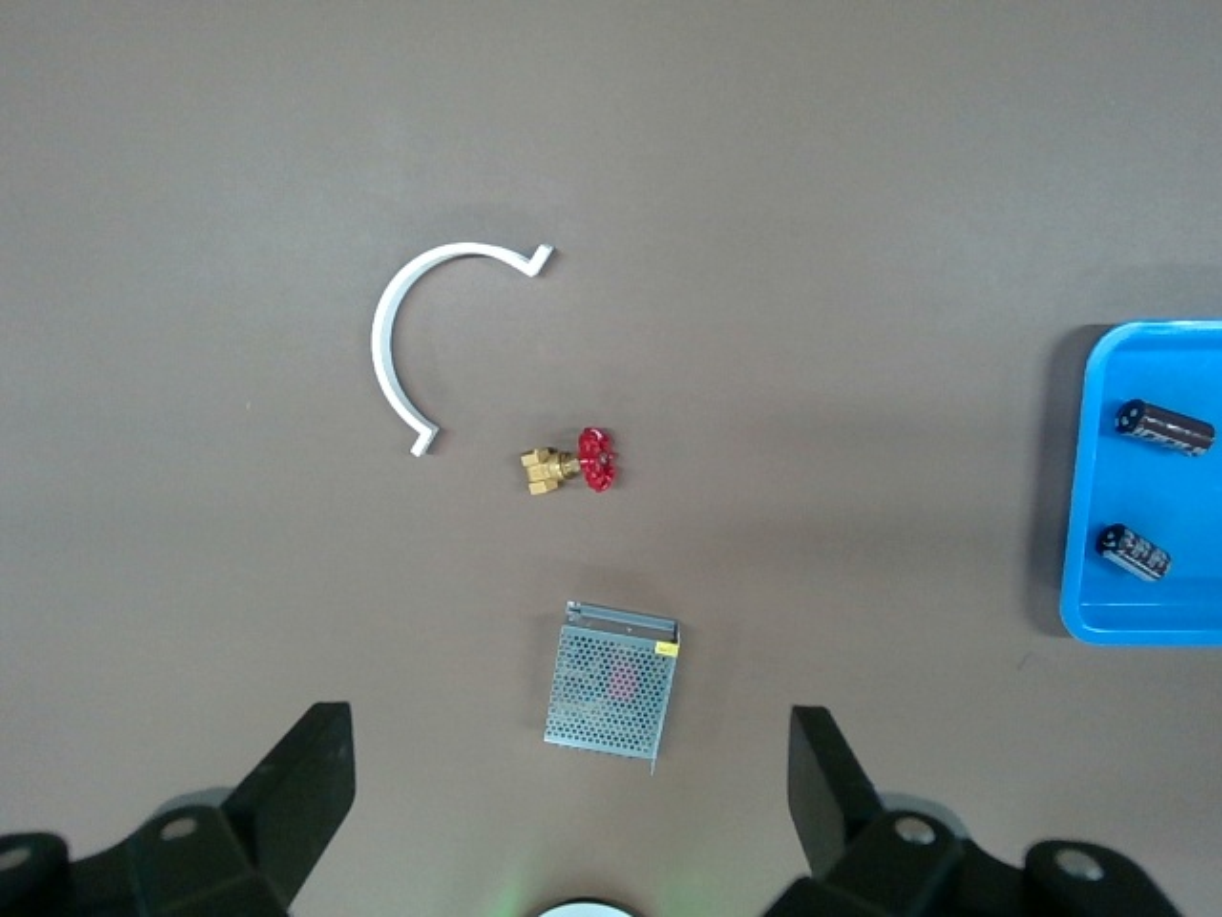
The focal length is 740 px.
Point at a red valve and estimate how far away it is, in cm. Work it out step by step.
Position in the image: (596, 447)
Endpoints: (597, 428), (597, 491)
Apparent size = 491 - 428 = 63 px
Actual size ≈ 5.0 cm
Distance from the camera = focal length · actual size / apparent size = 740 · 5.0 / 63 = 58.7 cm
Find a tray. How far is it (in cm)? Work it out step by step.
Position in the image: (1159, 491)
Endpoints: (1141, 323), (1141, 644)
Apparent size = 644 - 323 = 321 px
Actual size ≈ 26.4 cm
Distance from the camera = focal length · actual size / apparent size = 740 · 26.4 / 321 = 60.9 cm
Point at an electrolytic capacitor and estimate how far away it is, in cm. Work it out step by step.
Position in the image: (1121, 545)
Endpoints: (1100, 533), (1165, 572)
Apparent size = √((1165 - 1100)² + (572 - 533)²) = 76 px
Actual size ≈ 5.8 cm
Distance from the camera = focal length · actual size / apparent size = 740 · 5.8 / 76 = 56.5 cm
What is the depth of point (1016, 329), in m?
0.591
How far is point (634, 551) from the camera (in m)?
0.638
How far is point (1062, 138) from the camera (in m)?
0.562
